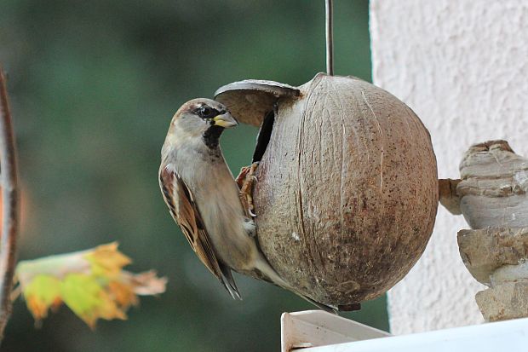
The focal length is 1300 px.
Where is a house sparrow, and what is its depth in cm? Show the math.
Position in the image: (210, 196)
Opposite edges: (180, 107), (239, 298)
Size in pixels = sqrt((239 - 180)^2 + (298 - 107)^2) = 200 px
Physical size: about 10.7 cm
Depth = focal length * physical size / size in pixels = 1300 * 10.7 / 200 = 69.5 cm
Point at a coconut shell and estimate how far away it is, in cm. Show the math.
Position in the image: (343, 189)
Opposite edges: (340, 77), (347, 303)
Size in pixels = sqrt((347 - 340)^2 + (303 - 77)^2) = 226 px
Physical size: about 11.1 cm
Depth = focal length * physical size / size in pixels = 1300 * 11.1 / 226 = 63.8 cm
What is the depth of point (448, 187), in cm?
68.5
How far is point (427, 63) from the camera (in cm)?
91.7
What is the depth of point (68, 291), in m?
1.008
